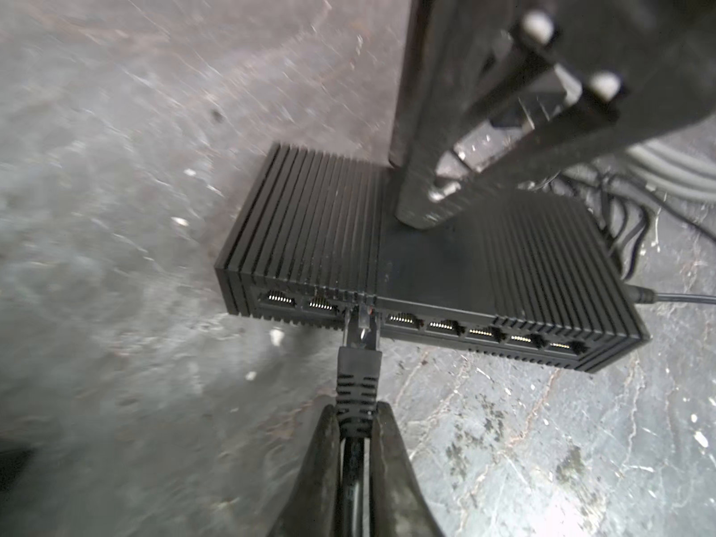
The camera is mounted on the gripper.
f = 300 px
The estimated depth of the network switch at x=439, y=265 from the camera is 10.6 cm.
In this image, the depth of the spot at x=171, y=411 is roughly 11.2 cm.
The spot at x=356, y=299 sits 9.7 cm from the camera.
Relative to the camera, the spot at x=268, y=70 sits at a depth of 18.4 cm.
Relative to the camera, the spot at x=143, y=297 sits at a depth of 12.5 cm.
The distance from the camera to the spot at x=290, y=230 is 10.5 cm.
In this image, the depth of the spot at x=590, y=369 is roughly 11.9 cm.
